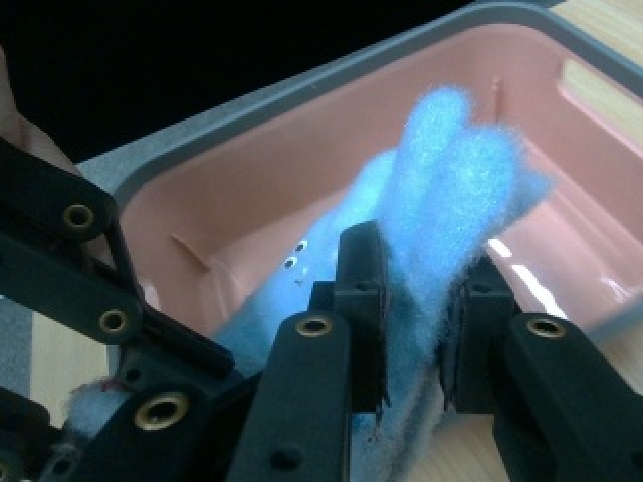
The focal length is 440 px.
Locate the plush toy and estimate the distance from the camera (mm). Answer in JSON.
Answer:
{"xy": [449, 191], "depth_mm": 87}

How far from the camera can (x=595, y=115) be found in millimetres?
224

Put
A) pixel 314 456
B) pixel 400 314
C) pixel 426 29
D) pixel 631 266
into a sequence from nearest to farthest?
pixel 314 456 < pixel 400 314 < pixel 631 266 < pixel 426 29

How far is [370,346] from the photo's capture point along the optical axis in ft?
0.248

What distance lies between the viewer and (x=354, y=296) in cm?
7.4

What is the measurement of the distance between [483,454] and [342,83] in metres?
0.213

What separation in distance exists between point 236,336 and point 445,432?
0.461 ft

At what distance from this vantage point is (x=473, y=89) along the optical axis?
285mm

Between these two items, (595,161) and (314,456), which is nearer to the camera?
(314,456)

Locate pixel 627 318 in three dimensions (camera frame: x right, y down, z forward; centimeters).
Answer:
(10.3, 2.6, 13.8)

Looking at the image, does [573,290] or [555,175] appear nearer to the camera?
[573,290]

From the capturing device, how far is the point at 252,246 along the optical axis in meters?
0.306

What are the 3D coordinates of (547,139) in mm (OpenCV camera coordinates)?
(146, -65, 268)

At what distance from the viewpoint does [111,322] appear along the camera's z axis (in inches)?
3.78

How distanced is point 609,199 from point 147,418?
26.5 cm

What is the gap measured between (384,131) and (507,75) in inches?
3.40

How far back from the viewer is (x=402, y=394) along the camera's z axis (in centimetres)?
8.5

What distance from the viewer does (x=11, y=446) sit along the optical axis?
0.095 m
